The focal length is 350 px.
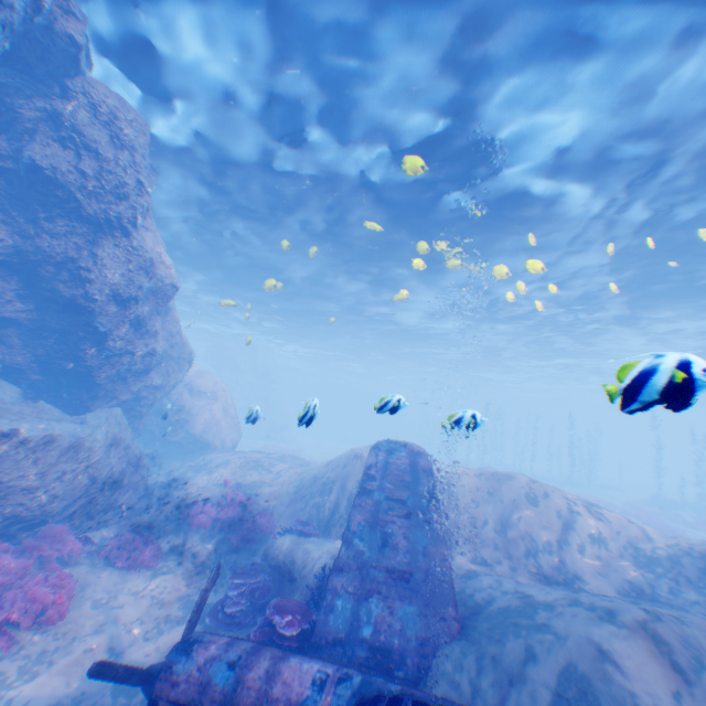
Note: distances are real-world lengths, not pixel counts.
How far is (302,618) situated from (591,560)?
691cm

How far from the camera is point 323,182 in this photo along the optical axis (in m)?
13.0

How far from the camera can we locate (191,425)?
20312 mm

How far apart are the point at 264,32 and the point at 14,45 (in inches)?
205

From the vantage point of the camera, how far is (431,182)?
12242 millimetres

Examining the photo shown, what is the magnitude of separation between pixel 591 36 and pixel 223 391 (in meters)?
23.2

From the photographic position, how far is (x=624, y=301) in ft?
65.8

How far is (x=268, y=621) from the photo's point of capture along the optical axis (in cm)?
676

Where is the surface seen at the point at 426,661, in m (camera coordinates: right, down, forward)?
(1.22, 5.15, 5.89)

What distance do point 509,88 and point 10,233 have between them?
13308 mm

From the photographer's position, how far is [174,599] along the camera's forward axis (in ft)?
28.9

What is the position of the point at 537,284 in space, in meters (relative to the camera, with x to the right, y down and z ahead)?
(10.05, -3.75, 19.20)

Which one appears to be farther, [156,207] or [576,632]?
[156,207]

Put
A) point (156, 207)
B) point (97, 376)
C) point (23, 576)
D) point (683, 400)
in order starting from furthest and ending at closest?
1. point (156, 207)
2. point (97, 376)
3. point (23, 576)
4. point (683, 400)

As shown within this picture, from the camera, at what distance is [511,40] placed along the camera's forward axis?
7523 millimetres

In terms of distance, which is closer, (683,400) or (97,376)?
(683,400)

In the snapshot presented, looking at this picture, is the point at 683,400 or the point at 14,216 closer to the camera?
the point at 683,400

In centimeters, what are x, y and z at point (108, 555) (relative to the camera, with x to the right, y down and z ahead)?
(-666, 552, 962)

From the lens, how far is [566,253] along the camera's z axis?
15.7 m

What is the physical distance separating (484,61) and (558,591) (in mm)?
11106

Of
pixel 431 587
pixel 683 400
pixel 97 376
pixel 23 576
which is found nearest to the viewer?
pixel 683 400

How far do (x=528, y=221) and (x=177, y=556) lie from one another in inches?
660

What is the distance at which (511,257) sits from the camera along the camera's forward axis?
16703 millimetres
